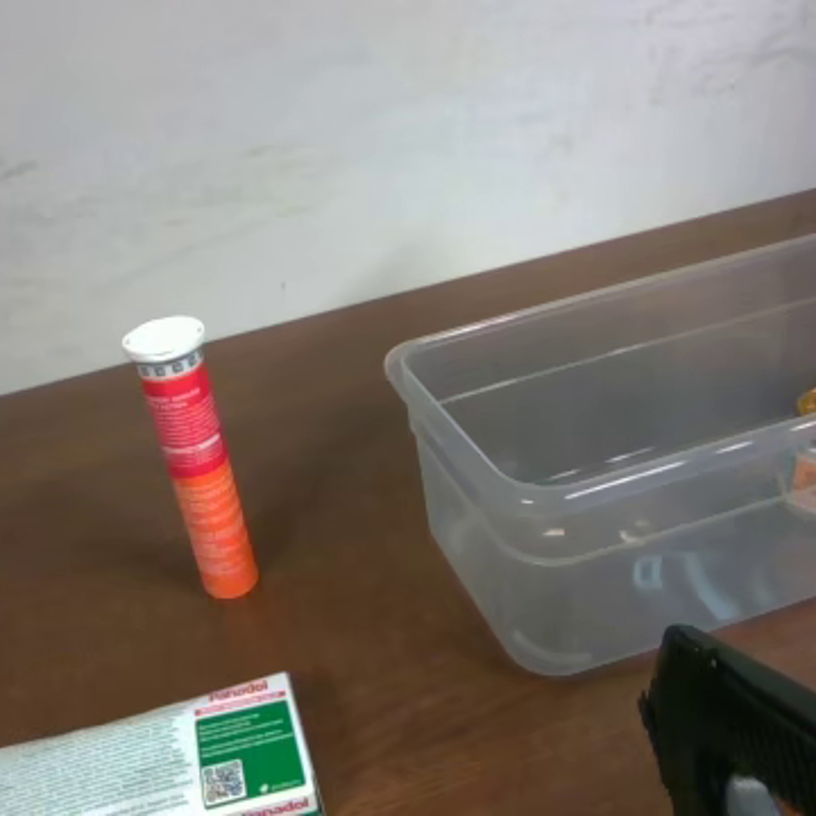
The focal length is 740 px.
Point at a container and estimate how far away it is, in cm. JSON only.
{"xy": [608, 429], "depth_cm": 38.3}
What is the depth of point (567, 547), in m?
0.246
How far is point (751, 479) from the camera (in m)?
0.251
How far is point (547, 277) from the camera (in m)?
0.638
